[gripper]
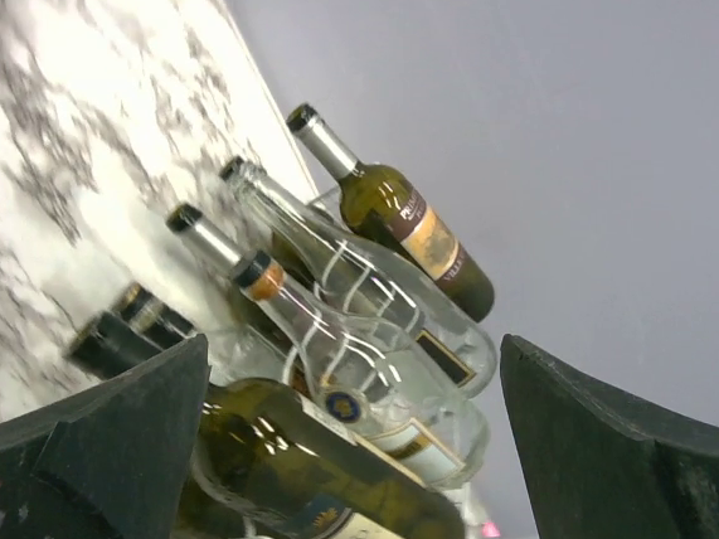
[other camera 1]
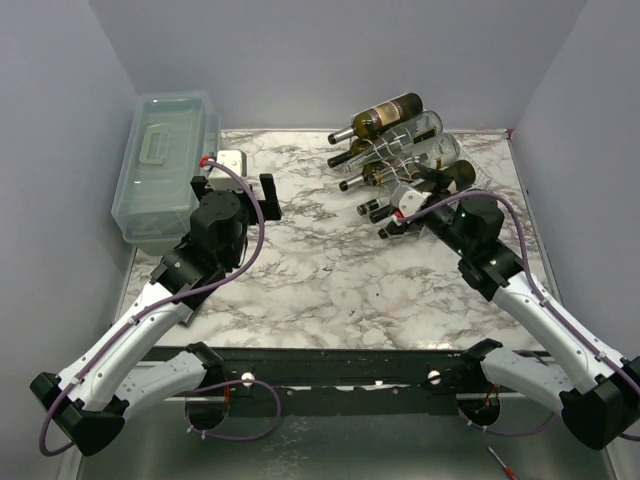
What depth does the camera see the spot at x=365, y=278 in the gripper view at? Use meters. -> 0.411
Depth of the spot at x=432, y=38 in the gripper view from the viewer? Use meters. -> 0.553
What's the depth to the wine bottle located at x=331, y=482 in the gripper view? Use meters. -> 0.277
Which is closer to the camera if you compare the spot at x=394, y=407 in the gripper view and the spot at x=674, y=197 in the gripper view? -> spot at x=394, y=407 in the gripper view
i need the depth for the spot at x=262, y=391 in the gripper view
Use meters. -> 0.284
